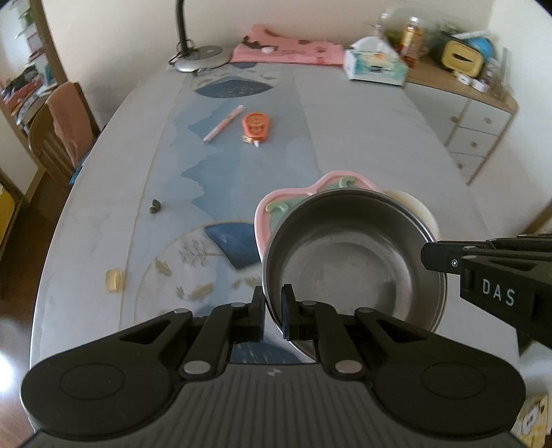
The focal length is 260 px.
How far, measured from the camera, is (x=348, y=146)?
17.85 inches

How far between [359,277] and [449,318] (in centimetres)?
23.7

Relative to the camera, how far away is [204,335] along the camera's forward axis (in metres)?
0.075

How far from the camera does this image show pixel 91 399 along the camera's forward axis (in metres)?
0.039

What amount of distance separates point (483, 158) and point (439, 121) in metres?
0.406

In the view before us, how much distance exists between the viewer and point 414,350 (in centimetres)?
6.0

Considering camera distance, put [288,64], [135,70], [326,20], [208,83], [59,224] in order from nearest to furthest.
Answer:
[59,224]
[208,83]
[288,64]
[326,20]
[135,70]

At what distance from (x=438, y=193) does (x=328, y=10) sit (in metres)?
0.787

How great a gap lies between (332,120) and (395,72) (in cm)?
30.1

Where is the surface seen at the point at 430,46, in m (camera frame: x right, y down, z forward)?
(0.610, -0.711, 0.665)

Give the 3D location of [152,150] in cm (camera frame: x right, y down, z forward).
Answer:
(-23.6, -15.6, 45.3)

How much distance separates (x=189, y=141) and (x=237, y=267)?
0.918 ft

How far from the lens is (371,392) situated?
0.162ft

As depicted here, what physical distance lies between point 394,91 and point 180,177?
60.3 cm

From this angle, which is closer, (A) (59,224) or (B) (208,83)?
(A) (59,224)

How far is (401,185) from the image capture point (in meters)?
0.406

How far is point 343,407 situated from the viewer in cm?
4.5

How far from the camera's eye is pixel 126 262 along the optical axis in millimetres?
333

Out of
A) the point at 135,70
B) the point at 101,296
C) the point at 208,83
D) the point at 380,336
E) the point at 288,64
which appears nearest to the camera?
the point at 380,336

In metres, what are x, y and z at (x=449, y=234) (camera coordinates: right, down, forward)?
(0.293, 0.008, 0.355)

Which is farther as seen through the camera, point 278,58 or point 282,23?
point 282,23

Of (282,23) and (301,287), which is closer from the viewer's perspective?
(301,287)

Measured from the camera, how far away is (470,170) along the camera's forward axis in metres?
0.941
